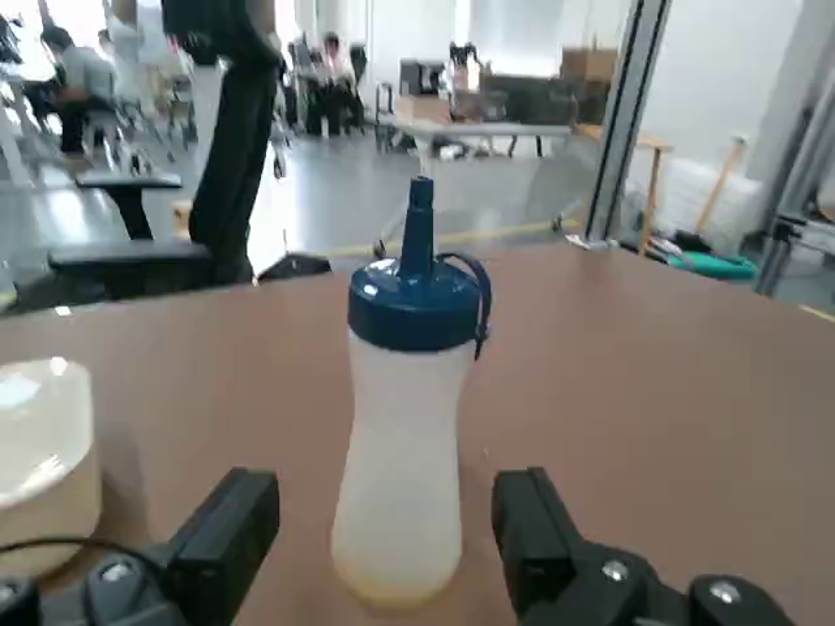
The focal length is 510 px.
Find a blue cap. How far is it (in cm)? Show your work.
Position in the image: (412, 303)
Opposite edges: (416, 351), (428, 179)
Apparent size = sqrt((428 - 416)^2 + (351 - 179)^2) = 172 px
Actual size: about 6.5 cm
Distance = focal length * actual size / apparent size = 510 * 6.5 / 172 = 19.3 cm
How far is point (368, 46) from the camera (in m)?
5.659
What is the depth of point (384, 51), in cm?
567.6
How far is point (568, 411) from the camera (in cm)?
39.9
